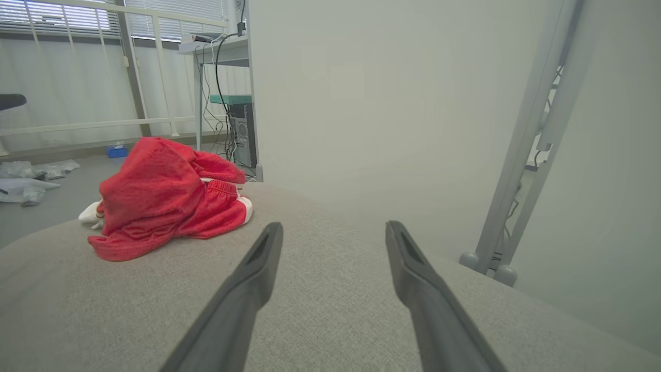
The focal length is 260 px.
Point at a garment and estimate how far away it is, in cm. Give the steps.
Pixel: (159, 205)
Opposite edges: (146, 137), (174, 236)
Span in the image = √((174 - 146)² + (236 - 137)²) = 103 px
Actual span ≈ 12.9 cm
Distance from the camera = focal length · actual span / span in the image = 260 · 12.9 / 103 = 32.6 cm
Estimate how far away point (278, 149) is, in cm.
100.4
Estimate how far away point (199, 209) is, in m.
0.342
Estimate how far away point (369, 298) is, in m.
0.252
